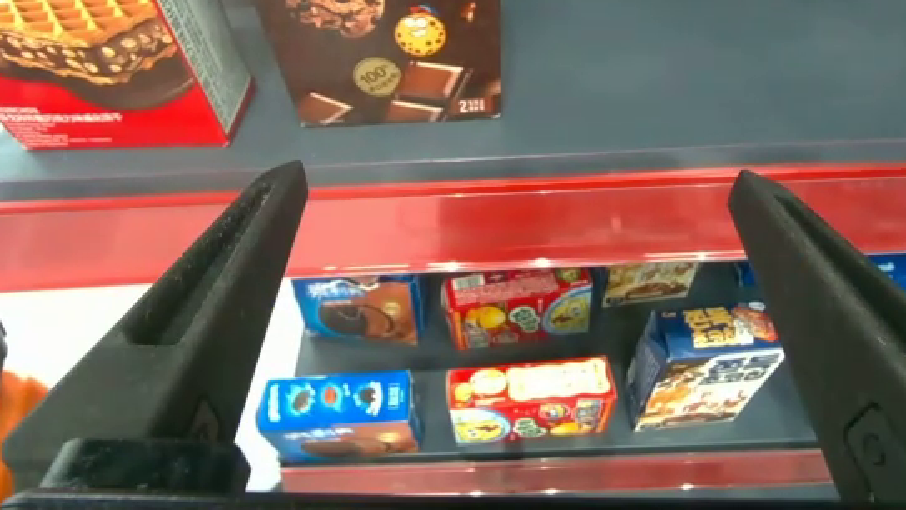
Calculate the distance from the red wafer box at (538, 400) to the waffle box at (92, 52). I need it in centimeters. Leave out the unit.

38.3

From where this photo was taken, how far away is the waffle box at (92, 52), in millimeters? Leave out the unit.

193

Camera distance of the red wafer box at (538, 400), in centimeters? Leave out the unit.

45.0

